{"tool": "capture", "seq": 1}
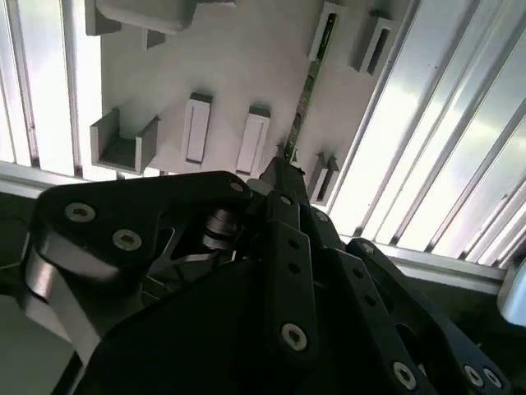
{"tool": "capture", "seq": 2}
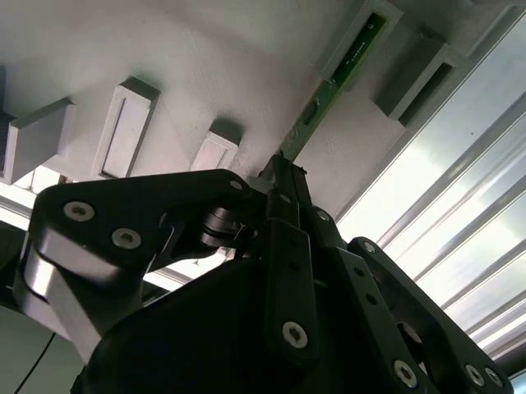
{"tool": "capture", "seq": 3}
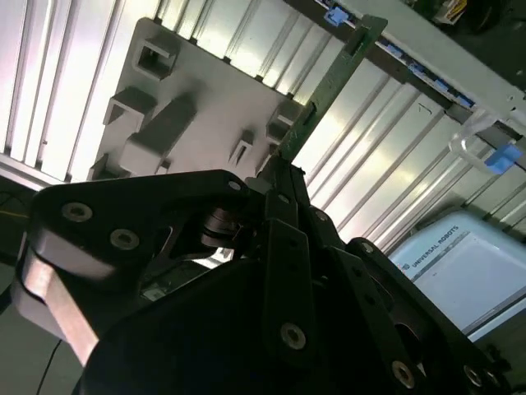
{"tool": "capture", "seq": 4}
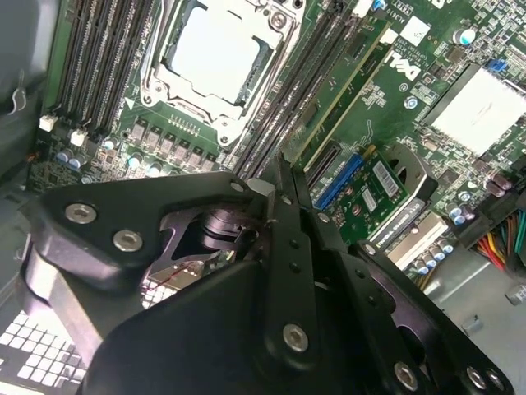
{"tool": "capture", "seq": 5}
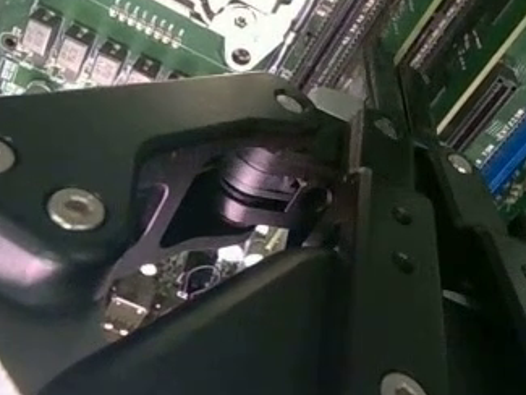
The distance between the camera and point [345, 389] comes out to 6.6 centimetres.
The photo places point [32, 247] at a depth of 7.0 centimetres.
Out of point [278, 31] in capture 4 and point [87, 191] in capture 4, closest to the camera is point [87, 191] in capture 4.
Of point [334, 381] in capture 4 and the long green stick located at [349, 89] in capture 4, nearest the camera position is point [334, 381] in capture 4.
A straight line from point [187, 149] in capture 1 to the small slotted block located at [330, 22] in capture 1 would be 14.3 centimetres long.
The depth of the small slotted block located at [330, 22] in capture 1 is 20.8 centimetres.
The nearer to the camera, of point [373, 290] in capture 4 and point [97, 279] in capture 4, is point [97, 279] in capture 4.
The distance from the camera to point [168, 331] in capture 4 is 6.2 centimetres.
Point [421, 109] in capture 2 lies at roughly 14.0 centimetres from the camera.
